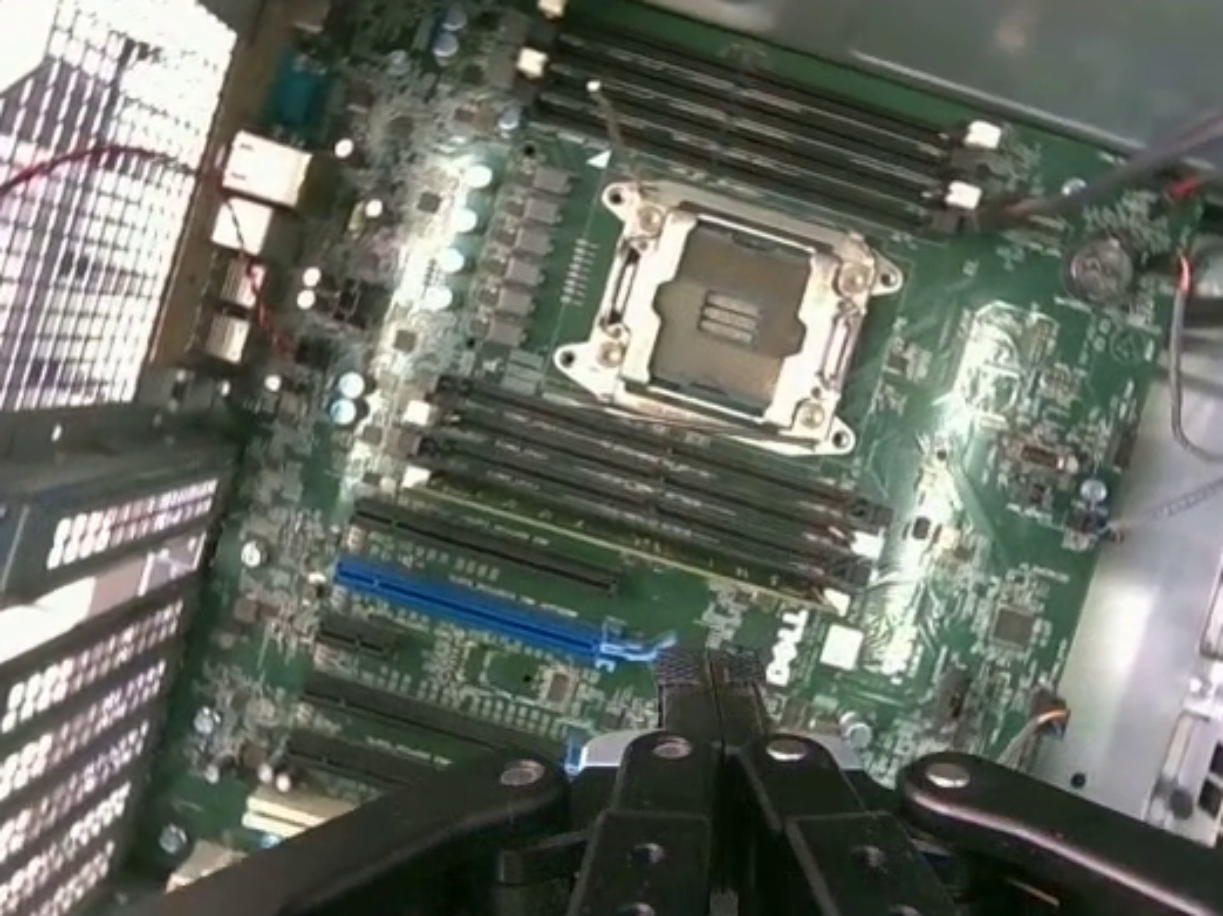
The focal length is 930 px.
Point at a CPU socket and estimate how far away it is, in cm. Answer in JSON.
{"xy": [734, 301], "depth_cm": 30.8}
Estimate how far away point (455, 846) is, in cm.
8.7
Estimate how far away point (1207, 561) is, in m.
0.331
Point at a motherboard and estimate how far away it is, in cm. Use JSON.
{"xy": [657, 359], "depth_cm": 30.7}
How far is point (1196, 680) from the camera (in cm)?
33.1
